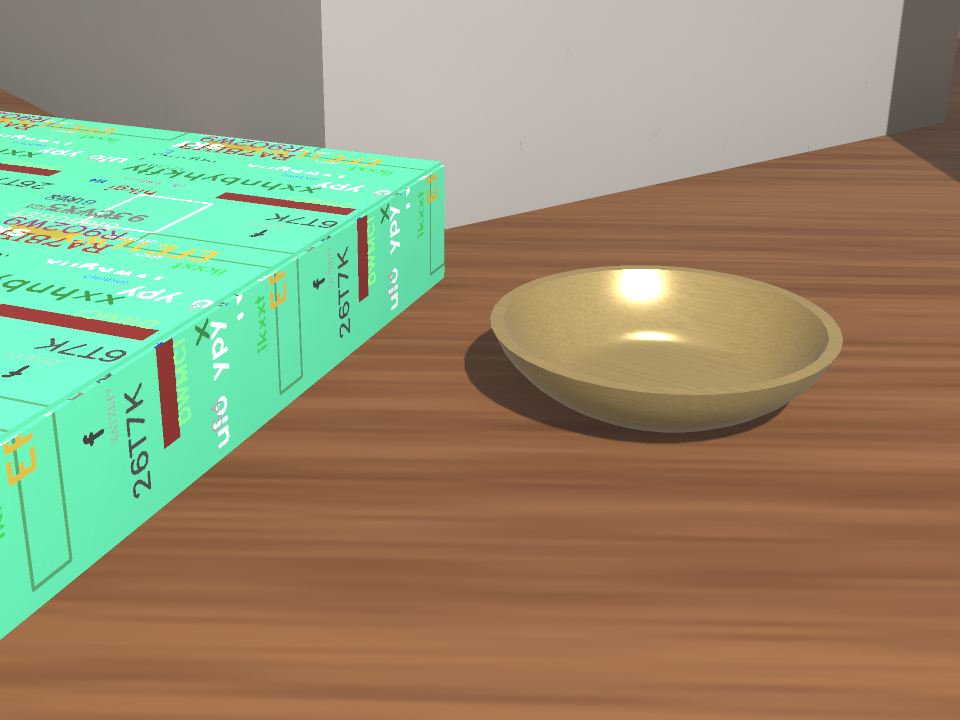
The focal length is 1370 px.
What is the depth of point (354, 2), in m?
0.381
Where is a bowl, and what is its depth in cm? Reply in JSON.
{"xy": [665, 344], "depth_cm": 33.1}
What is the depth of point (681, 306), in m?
0.336
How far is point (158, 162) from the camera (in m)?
0.368
